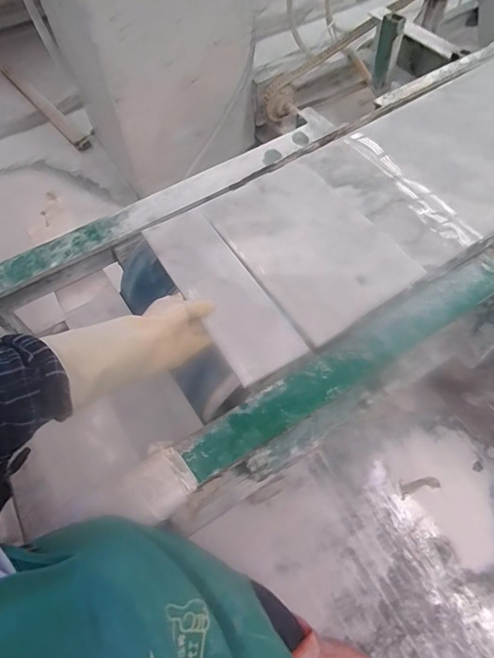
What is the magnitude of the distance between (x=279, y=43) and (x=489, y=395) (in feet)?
6.845

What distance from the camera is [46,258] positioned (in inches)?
27.05

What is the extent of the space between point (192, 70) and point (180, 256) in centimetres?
104.9

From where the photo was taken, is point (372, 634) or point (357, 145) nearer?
point (357, 145)

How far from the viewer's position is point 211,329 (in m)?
0.563

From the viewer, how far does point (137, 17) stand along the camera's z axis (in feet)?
3.801

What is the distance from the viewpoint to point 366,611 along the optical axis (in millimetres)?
1001

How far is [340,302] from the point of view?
0.574 metres

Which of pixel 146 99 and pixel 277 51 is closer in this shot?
pixel 146 99

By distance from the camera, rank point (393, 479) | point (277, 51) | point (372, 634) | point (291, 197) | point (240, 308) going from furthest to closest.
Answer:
point (277, 51) > point (393, 479) > point (372, 634) > point (291, 197) > point (240, 308)

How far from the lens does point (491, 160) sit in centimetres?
67.3

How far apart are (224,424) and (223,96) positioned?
4.486ft

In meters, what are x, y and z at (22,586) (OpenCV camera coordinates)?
(-0.117, 0.134, 0.216)

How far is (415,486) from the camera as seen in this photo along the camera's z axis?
3.722 ft

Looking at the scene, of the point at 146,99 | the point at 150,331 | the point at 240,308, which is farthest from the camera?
the point at 146,99

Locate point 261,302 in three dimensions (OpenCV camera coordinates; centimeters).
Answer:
(2.0, -3.7, 57.5)

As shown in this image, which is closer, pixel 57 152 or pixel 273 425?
pixel 273 425

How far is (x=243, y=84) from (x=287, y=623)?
1.611 meters

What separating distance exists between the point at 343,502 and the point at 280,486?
0.575 feet

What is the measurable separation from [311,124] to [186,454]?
2.152ft

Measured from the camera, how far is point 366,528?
3.550 feet

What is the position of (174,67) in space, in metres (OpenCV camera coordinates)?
(-0.231, -0.838, 1.334)

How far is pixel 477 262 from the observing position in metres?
0.624
